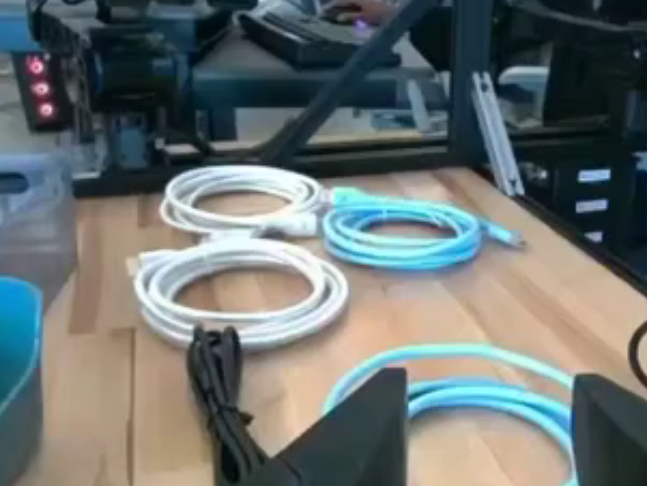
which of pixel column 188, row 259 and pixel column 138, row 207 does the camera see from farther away pixel column 138, row 207
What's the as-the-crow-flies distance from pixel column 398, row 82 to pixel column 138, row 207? approx. 0.386 metres
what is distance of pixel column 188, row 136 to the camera approx. 0.723 metres
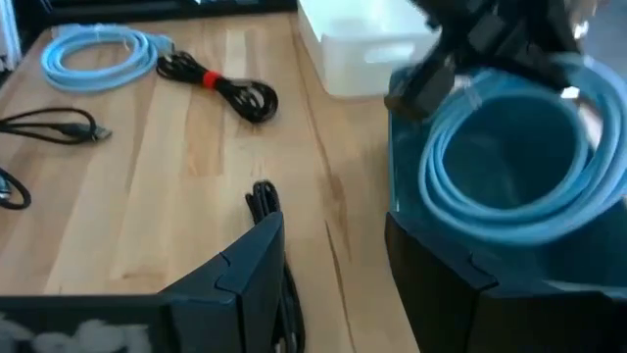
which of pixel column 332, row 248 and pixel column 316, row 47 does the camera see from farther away pixel column 316, row 47
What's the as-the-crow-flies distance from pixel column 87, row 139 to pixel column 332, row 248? approx. 0.280 metres
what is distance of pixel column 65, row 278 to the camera approx. 0.242 metres
